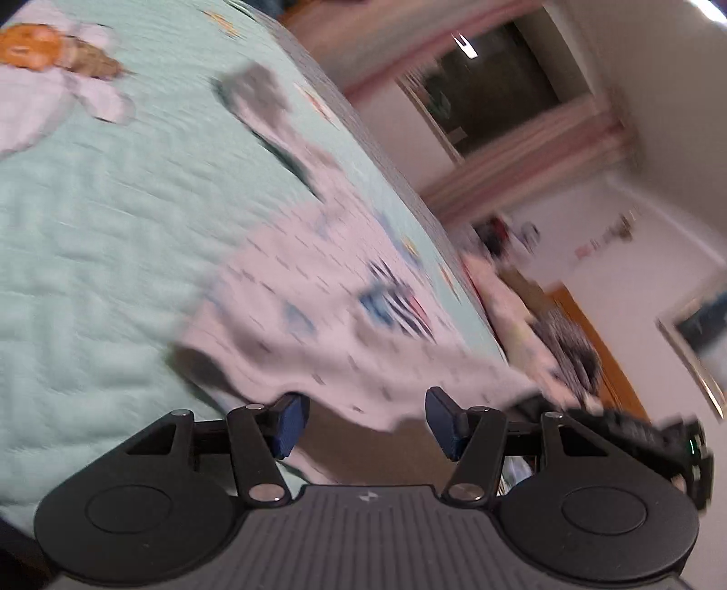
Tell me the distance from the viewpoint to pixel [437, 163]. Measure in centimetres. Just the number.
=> 244.1
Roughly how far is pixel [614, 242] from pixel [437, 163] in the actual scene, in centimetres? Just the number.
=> 151.3
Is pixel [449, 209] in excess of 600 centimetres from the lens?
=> no
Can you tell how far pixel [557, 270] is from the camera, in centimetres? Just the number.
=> 223.8
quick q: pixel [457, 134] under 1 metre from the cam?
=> no
